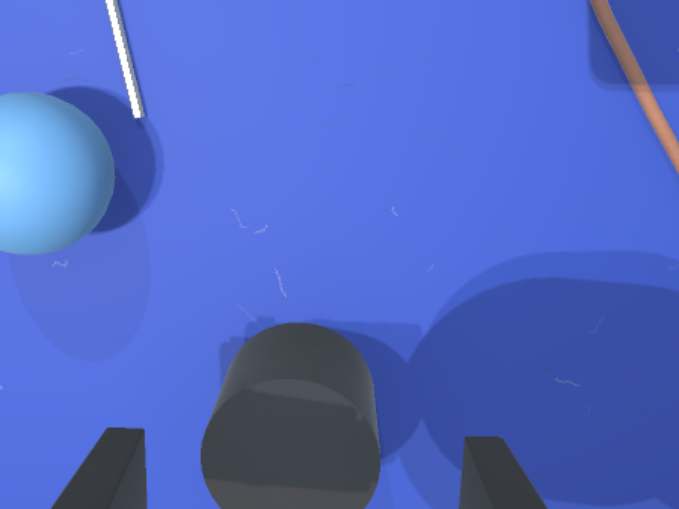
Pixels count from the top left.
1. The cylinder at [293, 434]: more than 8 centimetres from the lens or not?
Yes.
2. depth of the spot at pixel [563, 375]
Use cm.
Approximately 19.7 centimetres.
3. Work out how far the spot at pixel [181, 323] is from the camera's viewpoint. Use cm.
Approximately 19.3 centimetres.
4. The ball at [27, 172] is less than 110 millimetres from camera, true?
No.
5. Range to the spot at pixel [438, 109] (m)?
Approximately 0.177 metres.
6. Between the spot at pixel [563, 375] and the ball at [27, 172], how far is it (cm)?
Approximately 15.1 centimetres.
